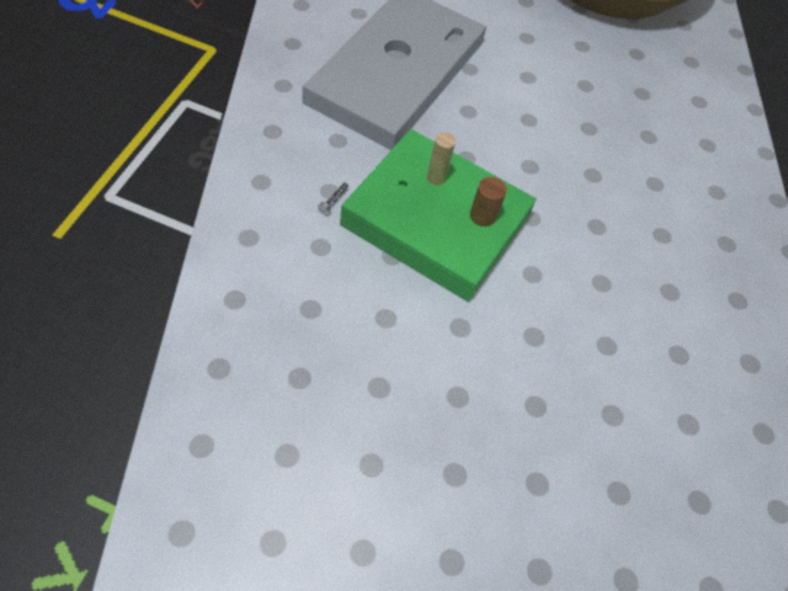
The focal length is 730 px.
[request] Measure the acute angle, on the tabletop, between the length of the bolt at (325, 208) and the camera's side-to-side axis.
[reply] 58 deg
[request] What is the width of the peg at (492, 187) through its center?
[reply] 0.5 in
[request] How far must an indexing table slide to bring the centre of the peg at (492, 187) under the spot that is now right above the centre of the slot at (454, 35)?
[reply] 4.5 in
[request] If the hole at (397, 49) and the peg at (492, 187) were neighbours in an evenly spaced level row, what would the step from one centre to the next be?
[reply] 4.2 in
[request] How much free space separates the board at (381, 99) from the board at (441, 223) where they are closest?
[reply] 0.2 in
